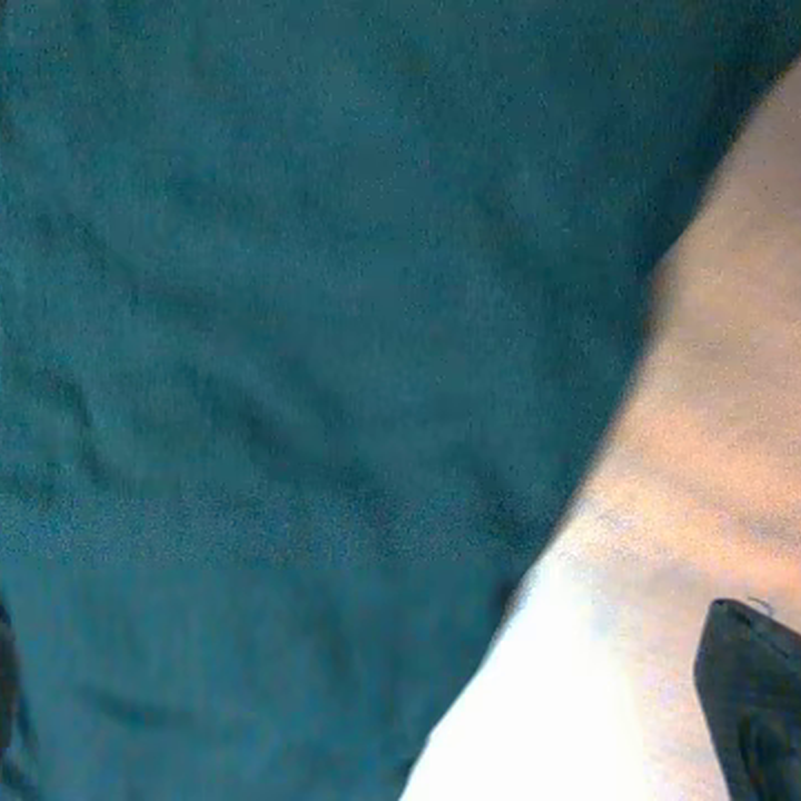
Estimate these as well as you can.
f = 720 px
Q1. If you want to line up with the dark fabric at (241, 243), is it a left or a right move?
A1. Going by the photo, left.

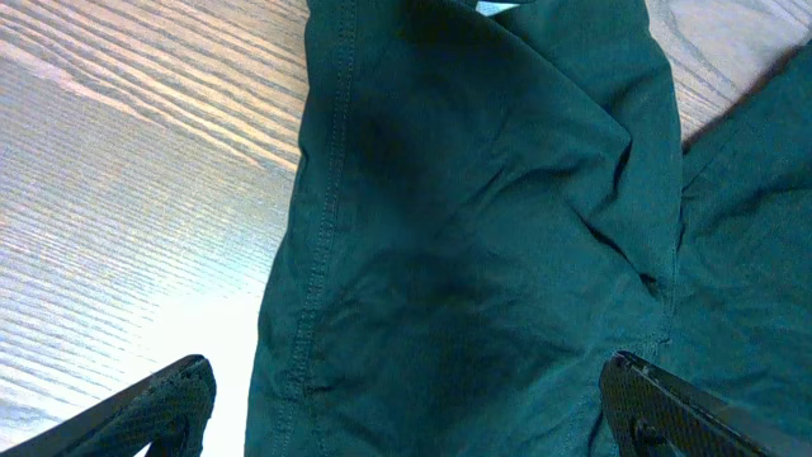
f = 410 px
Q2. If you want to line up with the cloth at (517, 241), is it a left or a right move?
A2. Going by the photo, right.

